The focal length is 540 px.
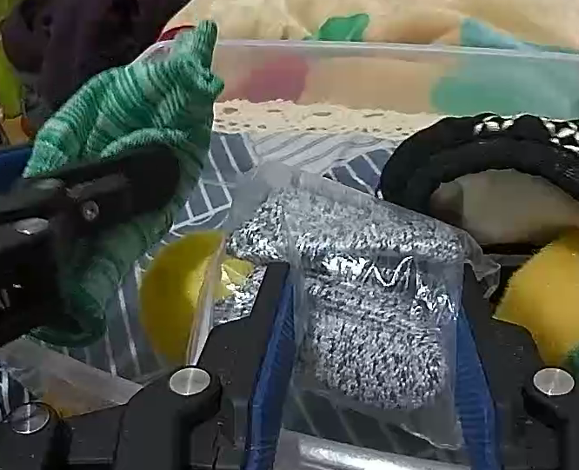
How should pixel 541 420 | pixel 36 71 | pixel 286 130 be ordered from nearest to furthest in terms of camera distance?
pixel 541 420
pixel 286 130
pixel 36 71

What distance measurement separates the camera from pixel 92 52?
66.3 centimetres

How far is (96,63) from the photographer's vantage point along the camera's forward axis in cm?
67.5

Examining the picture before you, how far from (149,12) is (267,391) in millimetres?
698

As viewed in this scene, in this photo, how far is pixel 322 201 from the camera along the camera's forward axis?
0.127m

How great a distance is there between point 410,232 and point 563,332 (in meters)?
0.042

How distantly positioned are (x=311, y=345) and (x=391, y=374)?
18 mm

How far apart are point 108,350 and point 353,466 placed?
0.143 metres

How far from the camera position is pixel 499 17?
468mm

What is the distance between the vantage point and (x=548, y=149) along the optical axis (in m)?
0.108

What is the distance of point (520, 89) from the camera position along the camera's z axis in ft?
0.632

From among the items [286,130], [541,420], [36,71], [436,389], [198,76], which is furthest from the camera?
[36,71]

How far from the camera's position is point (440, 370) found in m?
0.107

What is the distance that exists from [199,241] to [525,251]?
104mm

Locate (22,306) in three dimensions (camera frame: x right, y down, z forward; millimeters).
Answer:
(-49, 14, 90)

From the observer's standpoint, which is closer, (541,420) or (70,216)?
(541,420)

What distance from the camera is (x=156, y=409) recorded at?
0.076m

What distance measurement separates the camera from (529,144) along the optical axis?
0.111m

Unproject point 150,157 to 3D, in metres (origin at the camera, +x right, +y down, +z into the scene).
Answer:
(-0.039, -0.021, 0.146)

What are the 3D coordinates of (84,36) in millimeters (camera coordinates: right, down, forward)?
(-283, -254, 651)

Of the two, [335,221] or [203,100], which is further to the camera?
[203,100]

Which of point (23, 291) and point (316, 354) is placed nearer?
point (23, 291)
